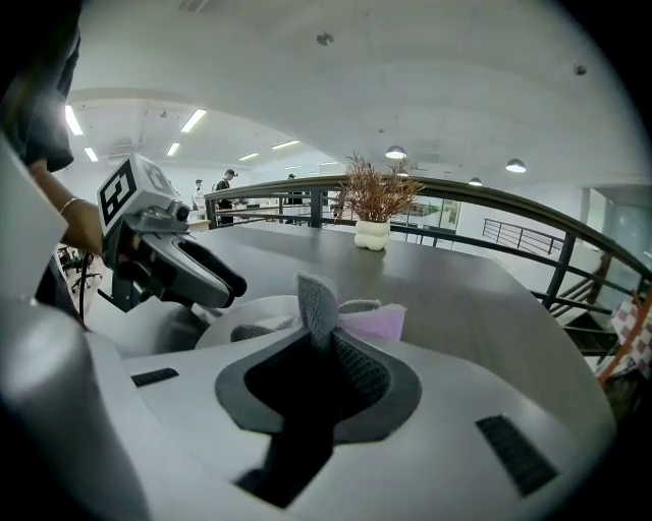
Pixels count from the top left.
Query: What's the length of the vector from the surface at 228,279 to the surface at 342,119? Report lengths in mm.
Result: 4722 millimetres.
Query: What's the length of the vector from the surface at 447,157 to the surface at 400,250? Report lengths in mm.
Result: 6928 millimetres.
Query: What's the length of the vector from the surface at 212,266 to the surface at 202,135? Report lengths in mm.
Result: 6512 millimetres.
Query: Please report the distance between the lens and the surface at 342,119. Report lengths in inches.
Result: 126.9 inches.
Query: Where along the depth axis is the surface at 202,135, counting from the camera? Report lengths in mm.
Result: 3565 millimetres.
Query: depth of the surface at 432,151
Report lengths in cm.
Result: 418.9 centimetres.
